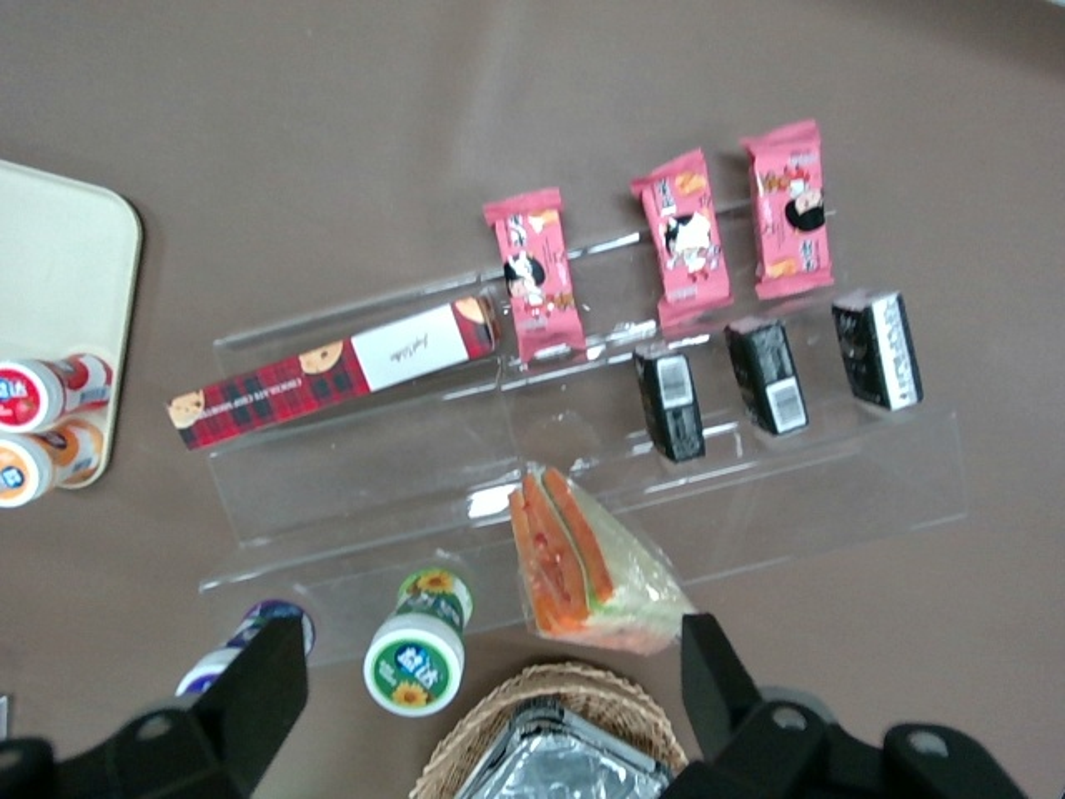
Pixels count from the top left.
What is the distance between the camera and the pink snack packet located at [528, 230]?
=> 474 mm
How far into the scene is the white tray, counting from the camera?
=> 542 mm
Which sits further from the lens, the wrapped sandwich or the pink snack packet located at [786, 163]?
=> the pink snack packet
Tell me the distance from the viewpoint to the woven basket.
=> 565 mm
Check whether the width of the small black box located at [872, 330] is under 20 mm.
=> no
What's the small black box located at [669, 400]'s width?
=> 35 mm
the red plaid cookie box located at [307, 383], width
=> 39 mm
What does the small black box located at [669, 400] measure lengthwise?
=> 77 mm
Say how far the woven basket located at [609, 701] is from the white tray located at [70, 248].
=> 609 mm
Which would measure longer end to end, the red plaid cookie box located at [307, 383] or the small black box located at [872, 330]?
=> the red plaid cookie box
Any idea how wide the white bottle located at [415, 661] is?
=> 49 mm
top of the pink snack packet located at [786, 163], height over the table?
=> 69 mm
